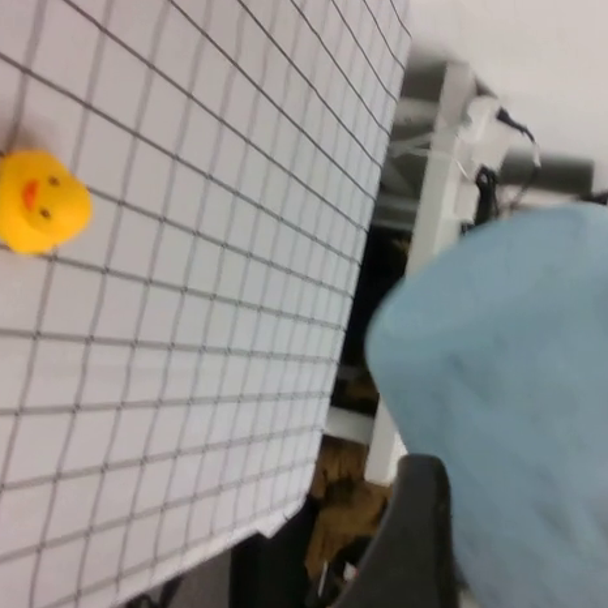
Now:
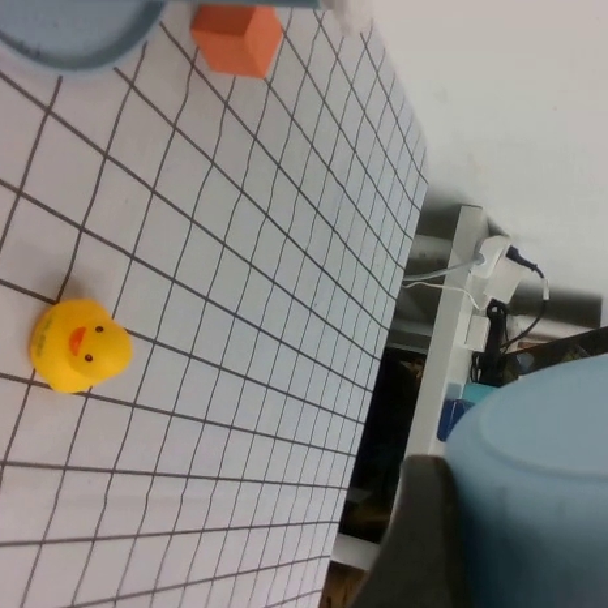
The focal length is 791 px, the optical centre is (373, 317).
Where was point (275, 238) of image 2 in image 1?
[247, 91]
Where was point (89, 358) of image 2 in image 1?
[45, 213]
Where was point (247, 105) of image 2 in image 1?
out of view
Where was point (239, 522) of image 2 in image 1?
[228, 394]
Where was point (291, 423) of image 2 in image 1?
[276, 294]
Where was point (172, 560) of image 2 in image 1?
[160, 431]
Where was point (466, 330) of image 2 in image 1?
[454, 200]
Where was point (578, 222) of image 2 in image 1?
[571, 77]
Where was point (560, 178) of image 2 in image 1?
[552, 26]
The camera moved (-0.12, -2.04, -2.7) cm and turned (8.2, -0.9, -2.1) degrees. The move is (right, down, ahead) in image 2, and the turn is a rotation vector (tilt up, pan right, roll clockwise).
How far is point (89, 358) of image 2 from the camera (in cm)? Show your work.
Same point in image 1: (45, 213)
Lens distortion: small
Without the rotation = (45, 213) rotated by (-8.2, 0.9, 2.1) degrees = (64, 316)
Disparity in y = 316 - 358 = -42 px
Pixels from centre = 316 - 317 = -1 px
Depth = (focal length · move down - pixels from centre · move ahead) / disparity = (791 · (-2.04) - (-1) · (-2.7)) / (-42) = (-1613.64 - 2.7) / (-42) = -1616.34 / (-42) = 38.5 cm
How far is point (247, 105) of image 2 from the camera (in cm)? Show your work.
Same point in image 1: out of view, so can't triangulate
Depth by eye ≈ 55.6 cm
